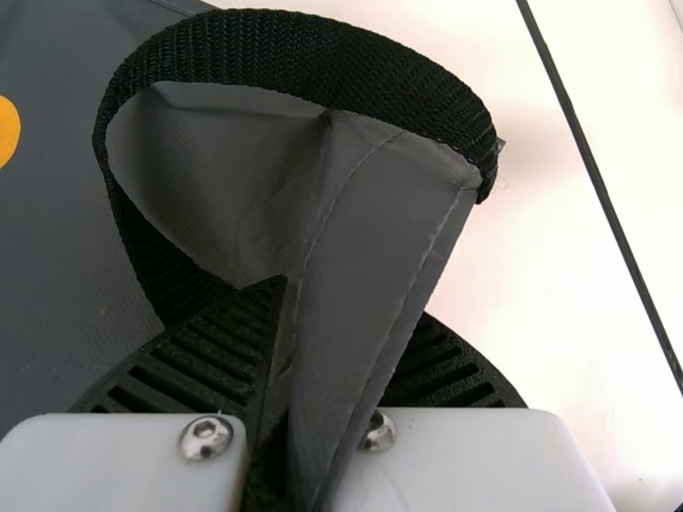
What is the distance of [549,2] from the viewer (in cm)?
51.4

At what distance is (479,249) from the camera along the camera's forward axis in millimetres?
397

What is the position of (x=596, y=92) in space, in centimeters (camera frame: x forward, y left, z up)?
(51.2, -28.5, 18.2)

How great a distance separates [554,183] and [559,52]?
0.164 meters

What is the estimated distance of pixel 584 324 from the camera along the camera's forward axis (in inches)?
16.77

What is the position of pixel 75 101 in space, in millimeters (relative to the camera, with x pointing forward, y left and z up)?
(286, 164, 95)

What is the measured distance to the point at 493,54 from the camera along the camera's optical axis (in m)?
0.459

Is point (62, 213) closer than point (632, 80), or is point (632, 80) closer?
point (62, 213)

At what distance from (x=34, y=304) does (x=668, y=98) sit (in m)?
0.688

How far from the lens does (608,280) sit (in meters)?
0.451

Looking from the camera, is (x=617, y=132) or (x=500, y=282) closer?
(x=500, y=282)

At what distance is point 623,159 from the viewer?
504 mm

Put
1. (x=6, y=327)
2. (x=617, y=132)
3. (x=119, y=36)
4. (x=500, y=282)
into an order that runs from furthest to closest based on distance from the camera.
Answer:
1. (x=617, y=132)
2. (x=500, y=282)
3. (x=119, y=36)
4. (x=6, y=327)

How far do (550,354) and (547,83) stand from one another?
281 mm

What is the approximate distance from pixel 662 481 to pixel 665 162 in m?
0.347

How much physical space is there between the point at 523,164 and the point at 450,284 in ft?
0.502

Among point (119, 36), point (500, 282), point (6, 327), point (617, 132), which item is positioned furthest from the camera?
point (617, 132)

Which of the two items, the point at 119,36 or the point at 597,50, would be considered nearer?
the point at 119,36

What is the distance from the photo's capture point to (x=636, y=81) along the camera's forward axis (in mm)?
548

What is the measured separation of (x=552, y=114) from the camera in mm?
474

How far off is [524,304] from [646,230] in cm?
20.2

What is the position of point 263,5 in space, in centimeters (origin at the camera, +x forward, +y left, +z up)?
(36.7, 6.2, 20.0)

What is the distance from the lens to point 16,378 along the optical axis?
239 millimetres
